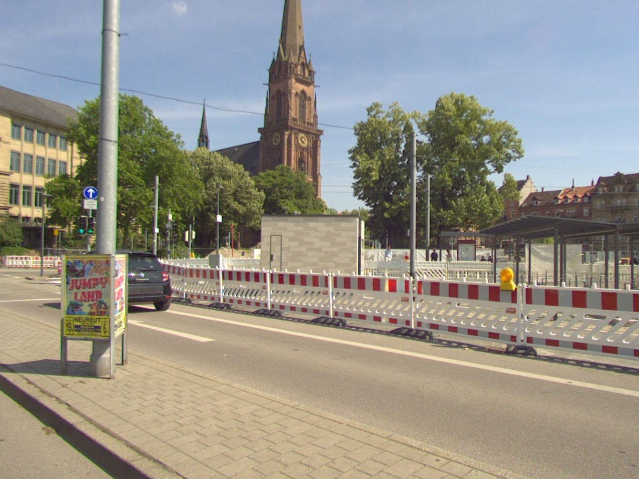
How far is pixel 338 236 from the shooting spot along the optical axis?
17664 millimetres

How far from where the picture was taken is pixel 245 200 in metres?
70.6

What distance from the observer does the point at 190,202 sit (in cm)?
6249

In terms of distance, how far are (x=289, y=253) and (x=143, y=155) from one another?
47063 mm

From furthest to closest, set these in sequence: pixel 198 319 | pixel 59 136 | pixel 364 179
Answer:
pixel 59 136
pixel 364 179
pixel 198 319

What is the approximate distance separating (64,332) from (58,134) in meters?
76.3

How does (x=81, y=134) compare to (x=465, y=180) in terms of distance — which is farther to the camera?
(x=81, y=134)

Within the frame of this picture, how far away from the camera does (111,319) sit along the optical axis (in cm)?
1066

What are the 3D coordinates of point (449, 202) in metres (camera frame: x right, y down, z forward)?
(15.06, -4.17, 53.78)

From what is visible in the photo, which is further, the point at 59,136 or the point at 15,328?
the point at 59,136

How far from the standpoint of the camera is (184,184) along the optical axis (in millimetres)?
62903

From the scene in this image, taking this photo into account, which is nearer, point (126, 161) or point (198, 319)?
point (198, 319)

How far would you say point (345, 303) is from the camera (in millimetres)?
14313

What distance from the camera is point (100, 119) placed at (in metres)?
5.19

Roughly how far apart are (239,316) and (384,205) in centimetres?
4367

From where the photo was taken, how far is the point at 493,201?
54359 millimetres

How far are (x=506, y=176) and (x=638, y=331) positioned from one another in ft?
168

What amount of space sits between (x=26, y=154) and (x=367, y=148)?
156ft

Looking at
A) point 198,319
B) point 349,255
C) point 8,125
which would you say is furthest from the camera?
point 8,125

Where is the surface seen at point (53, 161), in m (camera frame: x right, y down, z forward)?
(-39.08, -11.26, 73.49)

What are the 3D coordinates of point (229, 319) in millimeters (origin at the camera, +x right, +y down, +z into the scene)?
(-2056, 1794, 11223)

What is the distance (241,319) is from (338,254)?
707cm

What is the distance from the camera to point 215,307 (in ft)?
44.0
